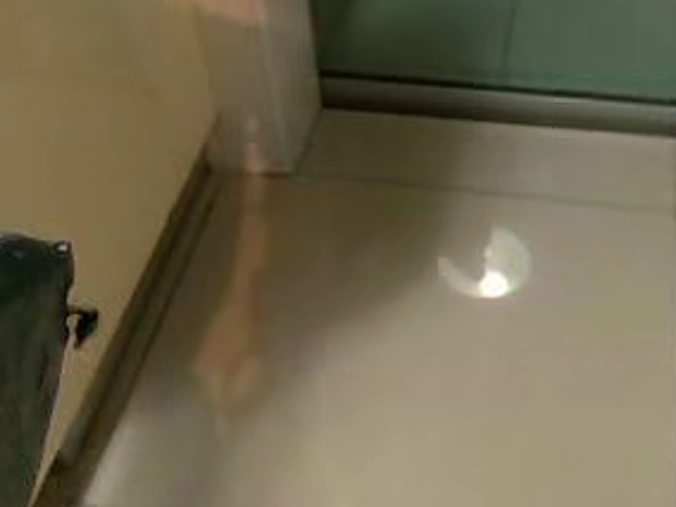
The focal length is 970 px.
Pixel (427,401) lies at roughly 0.964 m from the camera.
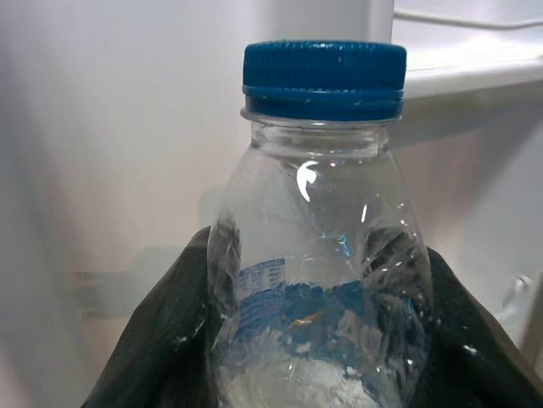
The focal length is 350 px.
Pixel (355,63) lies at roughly 0.062 m from the camera.
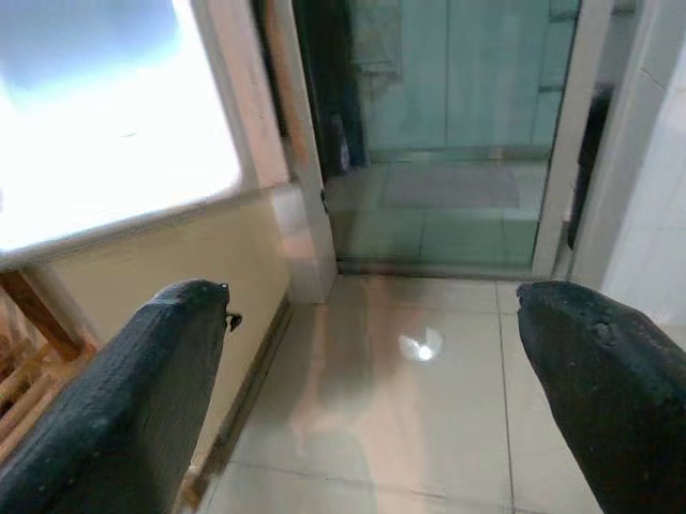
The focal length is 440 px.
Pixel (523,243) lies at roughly 1.095 m from the camera.
